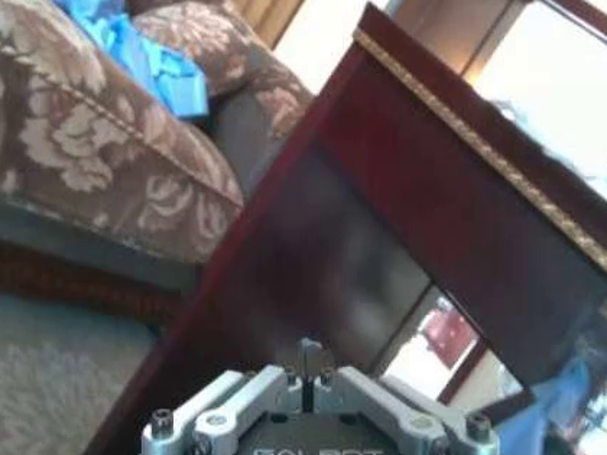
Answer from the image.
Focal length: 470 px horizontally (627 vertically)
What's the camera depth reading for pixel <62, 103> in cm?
74
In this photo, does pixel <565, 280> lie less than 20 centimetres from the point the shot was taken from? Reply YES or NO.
NO
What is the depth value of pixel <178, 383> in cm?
71
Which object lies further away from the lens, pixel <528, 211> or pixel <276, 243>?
pixel <276, 243>
